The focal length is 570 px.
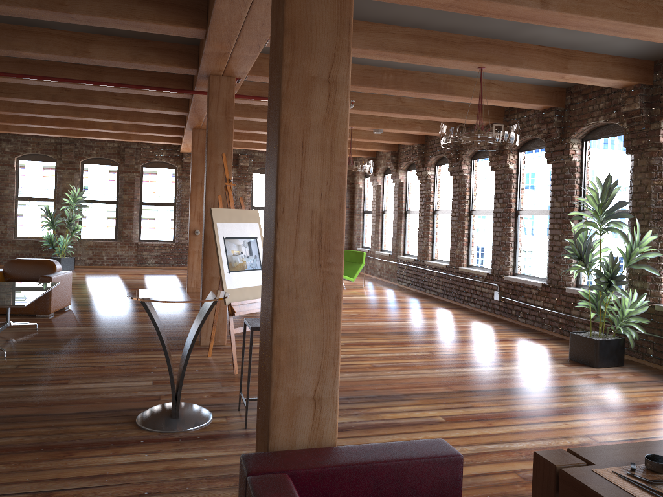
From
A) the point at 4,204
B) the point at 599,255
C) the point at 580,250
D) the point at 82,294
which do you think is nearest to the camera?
the point at 580,250

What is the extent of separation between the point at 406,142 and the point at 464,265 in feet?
9.62

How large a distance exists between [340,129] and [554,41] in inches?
174

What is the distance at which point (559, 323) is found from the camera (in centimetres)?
784

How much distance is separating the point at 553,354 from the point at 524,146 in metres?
3.59

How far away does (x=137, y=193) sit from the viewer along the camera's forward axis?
49.6ft

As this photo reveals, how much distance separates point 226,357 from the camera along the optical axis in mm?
6038

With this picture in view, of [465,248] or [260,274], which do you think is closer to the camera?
[260,274]

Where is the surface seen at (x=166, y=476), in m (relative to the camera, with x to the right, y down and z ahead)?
(-0.94, 1.45, 3.27)

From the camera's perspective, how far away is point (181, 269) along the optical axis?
15.1 metres

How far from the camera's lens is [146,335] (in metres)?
6.96

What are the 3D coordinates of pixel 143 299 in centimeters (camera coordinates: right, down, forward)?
(-126, 52, 385)

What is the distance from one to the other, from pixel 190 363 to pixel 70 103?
5162 millimetres

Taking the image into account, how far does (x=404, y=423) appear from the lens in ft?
14.0

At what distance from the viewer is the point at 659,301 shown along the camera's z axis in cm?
635

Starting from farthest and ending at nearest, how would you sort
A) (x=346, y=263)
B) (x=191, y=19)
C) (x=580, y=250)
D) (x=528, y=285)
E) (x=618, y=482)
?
(x=346, y=263)
(x=528, y=285)
(x=580, y=250)
(x=191, y=19)
(x=618, y=482)

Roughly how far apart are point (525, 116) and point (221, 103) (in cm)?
471

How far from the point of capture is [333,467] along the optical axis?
6.95 ft

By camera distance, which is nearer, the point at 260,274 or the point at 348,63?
the point at 348,63

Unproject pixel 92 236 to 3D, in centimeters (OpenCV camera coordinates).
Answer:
(-622, 38, 1492)

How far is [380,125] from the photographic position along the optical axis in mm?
10186

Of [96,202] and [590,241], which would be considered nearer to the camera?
[590,241]

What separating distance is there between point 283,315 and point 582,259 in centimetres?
498
